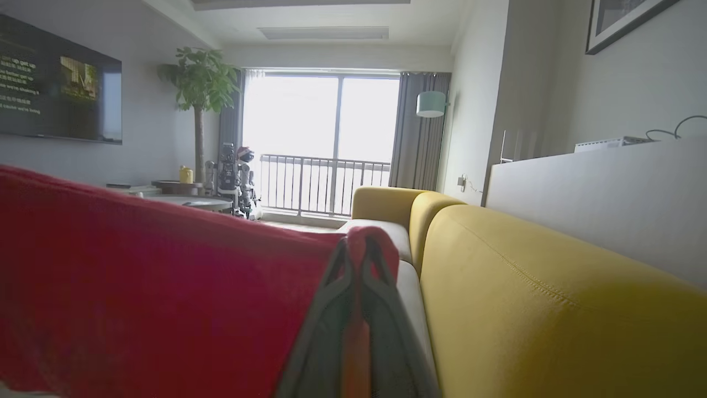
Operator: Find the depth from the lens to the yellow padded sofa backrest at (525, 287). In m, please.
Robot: 0.427 meters
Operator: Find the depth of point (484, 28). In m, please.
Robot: 1.824 meters
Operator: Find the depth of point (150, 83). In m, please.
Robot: 2.720 meters
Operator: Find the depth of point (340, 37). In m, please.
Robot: 3.200 meters
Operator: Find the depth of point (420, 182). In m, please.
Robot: 3.502 meters
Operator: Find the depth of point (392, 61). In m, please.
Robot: 3.294 meters
